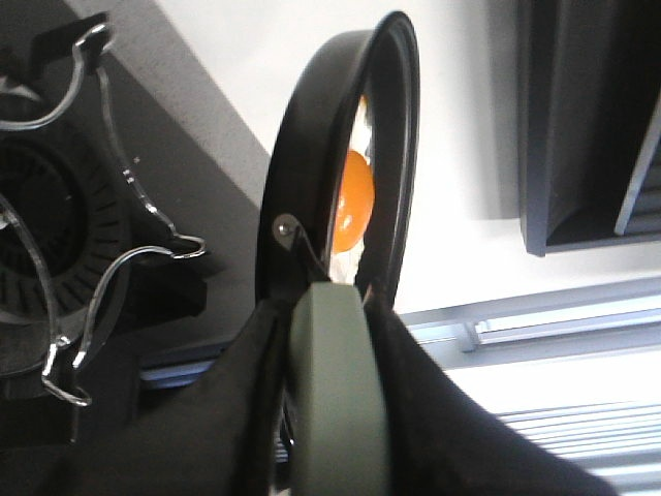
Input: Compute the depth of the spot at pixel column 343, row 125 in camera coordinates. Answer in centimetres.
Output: 15.9 centimetres
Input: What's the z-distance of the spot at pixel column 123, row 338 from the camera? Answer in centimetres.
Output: 34.2 centimetres
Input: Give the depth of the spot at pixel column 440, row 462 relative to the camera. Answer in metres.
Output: 0.063 metres
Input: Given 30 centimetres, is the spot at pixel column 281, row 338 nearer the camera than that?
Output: yes
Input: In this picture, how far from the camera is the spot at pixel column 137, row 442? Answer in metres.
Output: 0.062 metres
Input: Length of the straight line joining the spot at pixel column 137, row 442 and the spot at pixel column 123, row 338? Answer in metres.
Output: 0.307 metres
